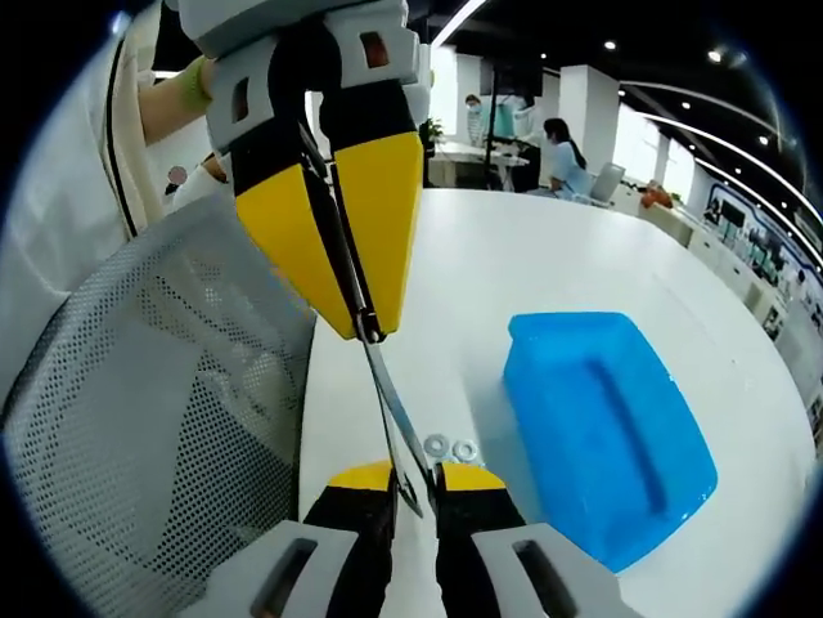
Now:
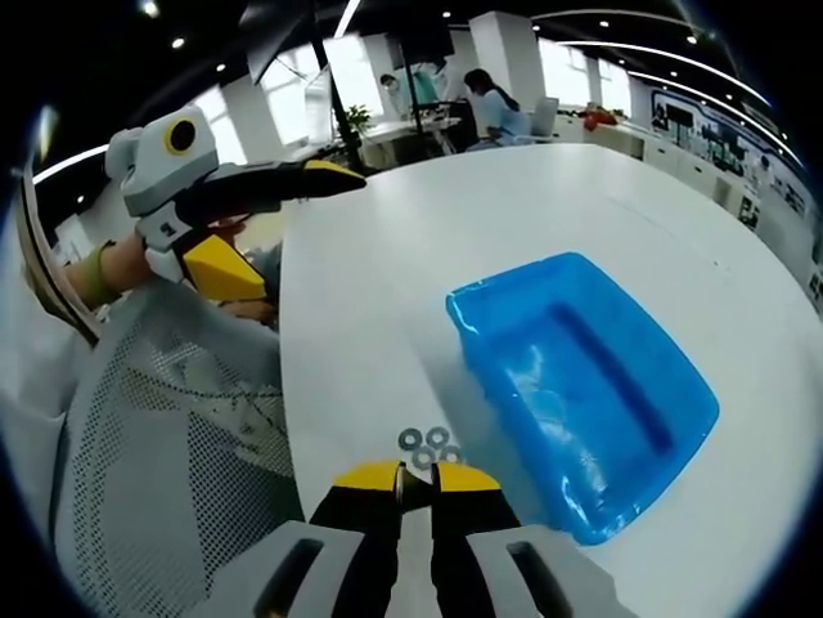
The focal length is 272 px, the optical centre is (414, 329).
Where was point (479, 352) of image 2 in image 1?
[529, 377]
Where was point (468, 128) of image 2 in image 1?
[532, 172]
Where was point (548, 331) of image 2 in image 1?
[582, 379]
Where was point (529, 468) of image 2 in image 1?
[543, 498]
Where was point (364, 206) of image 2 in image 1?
[427, 214]
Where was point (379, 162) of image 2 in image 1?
[440, 180]
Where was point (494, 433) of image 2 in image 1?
[517, 458]
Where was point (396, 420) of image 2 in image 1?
[425, 424]
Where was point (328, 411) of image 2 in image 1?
[356, 394]
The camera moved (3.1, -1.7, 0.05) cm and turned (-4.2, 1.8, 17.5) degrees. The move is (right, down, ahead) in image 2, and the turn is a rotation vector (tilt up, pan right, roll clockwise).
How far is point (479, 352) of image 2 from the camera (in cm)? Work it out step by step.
In image 1: (529, 377)
Lens distortion: too large to triangulate
Depth by eye ≈ 15.5 cm
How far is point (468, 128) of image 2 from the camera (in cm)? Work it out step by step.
In image 1: (532, 172)
Lens distortion: too large to triangulate
Depth by eye ≈ 173.8 cm
